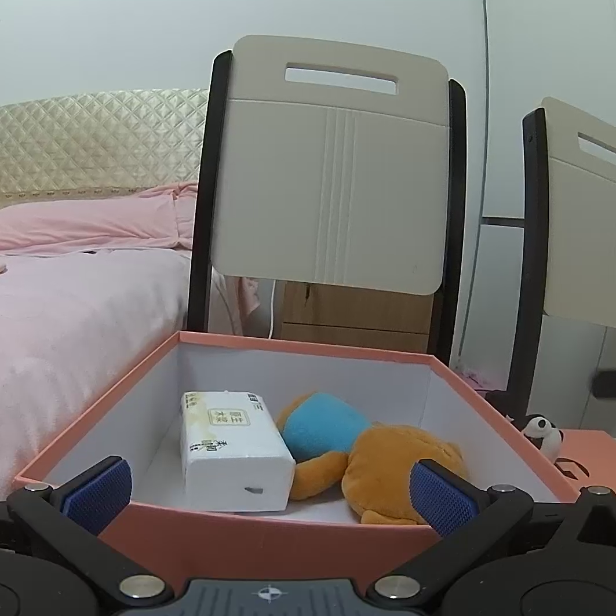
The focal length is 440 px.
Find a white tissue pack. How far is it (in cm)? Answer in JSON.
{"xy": [236, 459], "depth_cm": 33.4}
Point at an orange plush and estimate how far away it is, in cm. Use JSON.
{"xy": [371, 459], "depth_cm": 35.2}
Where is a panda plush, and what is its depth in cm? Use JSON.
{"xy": [535, 427], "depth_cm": 35.5}
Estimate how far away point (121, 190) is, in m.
1.199
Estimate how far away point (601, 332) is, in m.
0.733
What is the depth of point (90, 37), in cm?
112.2
